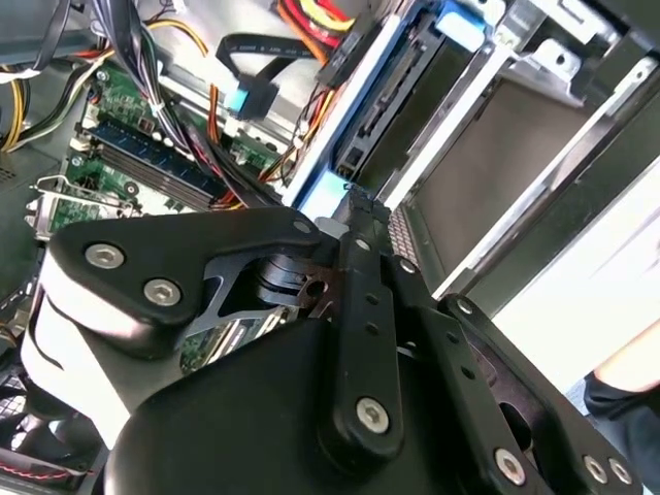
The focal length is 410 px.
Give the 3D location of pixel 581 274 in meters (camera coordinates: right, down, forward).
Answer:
(0.233, 0.027, 0.373)

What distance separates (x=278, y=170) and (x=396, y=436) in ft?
0.72

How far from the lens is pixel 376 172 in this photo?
0.17 m

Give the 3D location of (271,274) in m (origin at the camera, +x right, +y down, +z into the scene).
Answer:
(-0.015, 0.008, 0.110)

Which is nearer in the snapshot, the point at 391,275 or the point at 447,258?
the point at 391,275

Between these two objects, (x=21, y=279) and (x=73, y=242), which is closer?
(x=73, y=242)

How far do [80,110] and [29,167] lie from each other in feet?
0.19

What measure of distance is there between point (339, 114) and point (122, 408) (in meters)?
0.13

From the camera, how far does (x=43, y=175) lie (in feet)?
1.01

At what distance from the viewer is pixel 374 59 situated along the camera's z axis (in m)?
0.15

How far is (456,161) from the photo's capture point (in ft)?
0.94

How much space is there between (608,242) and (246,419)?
1.294 ft

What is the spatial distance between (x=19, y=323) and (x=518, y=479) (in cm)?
41.5

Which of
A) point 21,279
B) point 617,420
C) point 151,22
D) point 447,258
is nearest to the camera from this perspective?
point 447,258

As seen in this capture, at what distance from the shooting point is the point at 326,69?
4.77 inches

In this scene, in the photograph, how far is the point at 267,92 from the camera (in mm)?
135

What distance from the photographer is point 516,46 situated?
0.482 feet

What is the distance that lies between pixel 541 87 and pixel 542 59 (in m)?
0.04

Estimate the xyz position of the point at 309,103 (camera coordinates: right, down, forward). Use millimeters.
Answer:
(-11, -84, 241)

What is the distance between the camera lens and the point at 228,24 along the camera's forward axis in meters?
0.28

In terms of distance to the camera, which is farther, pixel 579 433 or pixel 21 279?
pixel 21 279

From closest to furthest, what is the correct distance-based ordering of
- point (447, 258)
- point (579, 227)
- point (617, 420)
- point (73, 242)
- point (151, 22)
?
point (73, 242) < point (579, 227) < point (447, 258) < point (151, 22) < point (617, 420)

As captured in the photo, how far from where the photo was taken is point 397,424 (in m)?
0.06
